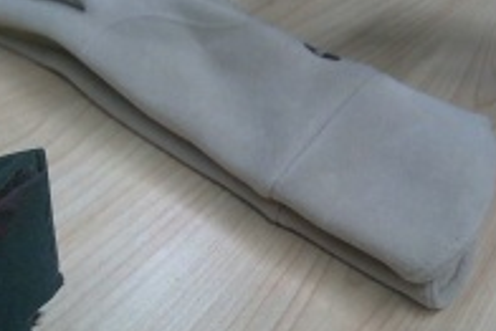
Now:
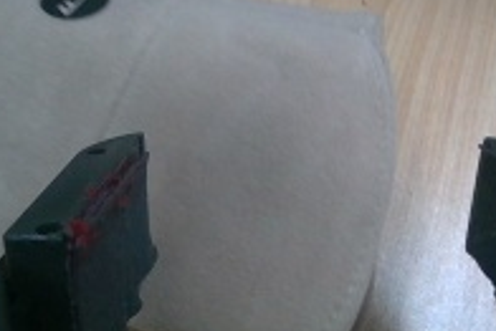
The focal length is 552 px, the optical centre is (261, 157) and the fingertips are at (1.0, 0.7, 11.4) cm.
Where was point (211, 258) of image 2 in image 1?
[380, 199]
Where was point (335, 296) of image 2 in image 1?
[455, 233]
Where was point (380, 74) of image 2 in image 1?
[493, 149]
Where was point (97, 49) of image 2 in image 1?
[335, 76]
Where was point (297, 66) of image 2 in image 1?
[443, 123]
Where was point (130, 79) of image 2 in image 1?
[350, 97]
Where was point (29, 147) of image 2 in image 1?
[285, 116]
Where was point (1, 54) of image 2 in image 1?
[277, 63]
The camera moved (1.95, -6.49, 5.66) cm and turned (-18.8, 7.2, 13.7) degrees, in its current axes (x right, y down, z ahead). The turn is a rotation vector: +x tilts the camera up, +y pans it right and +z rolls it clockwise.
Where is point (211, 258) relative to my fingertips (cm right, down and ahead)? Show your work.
In image 1: (380, 199)
Lens distortion: small
Corrected for the turn = (380, 199) rotated by (18.8, -7.2, -13.7) degrees = (297, -5)
Shift in y = -5 - 258 = -263 px
Pixels from centre = -5 - 157 = -162 px
Depth = (focal length × move down - pixels from centre × move ahead) / shift = (552 × (-6.49) - (-162) × 5.66) / (-263) = (-3582.48 - (-916.92)) / (-263) = -2665.56 / (-263) = 10.1 cm
Right of the camera = (x - centre x) × depth / focal length = (211 - 261) × 10.1 / 552 = -0.9 cm
Down from the camera = (y - centre y) × depth / focal length = (258 - 157) × 10.1 / 552 = 1.8 cm
From the fingertips = (right, down, depth) - fingertips = (-0.9, 1.8, 10.1) - (1.0, 0.7, 11.4) = (-1.9, 1.1, -1.3) cm
Would closing now pinch that exact spot? yes
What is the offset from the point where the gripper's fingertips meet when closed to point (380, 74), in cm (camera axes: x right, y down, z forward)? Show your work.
In image 1: (493, 149)
Lens distortion: small
Corrected for the turn = (493, 149) rotated by (18.8, -7.2, -13.7) degrees = (399, -84)
Shift in y = -84 - 74 = -158 px
Pixels from centre = -84 - 157 = -241 px
Depth = (focal length × move down - pixels from centre × move ahead) / shift = (552 × (-6.49) - (-241) × 5.66) / (-158) = (-3582.48 - (-1364.06)) / (-158) = -2218.42 / (-158) = 14.0 cm
Right of the camera = (x - centre x) × depth / focal length = (380 - 261) × 14.0 / 552 = 3.0 cm
Down from the camera = (y - centre y) × depth / focal length = (74 - 157) × 14.0 / 552 = -2.1 cm
From the fingertips = (right, down, depth) - fingertips = (3.0, -2.1, 14.0) - (1.0, 0.7, 11.4) = (2.0, -2.8, 2.6) cm
Would closing now pinch that exact spot? no
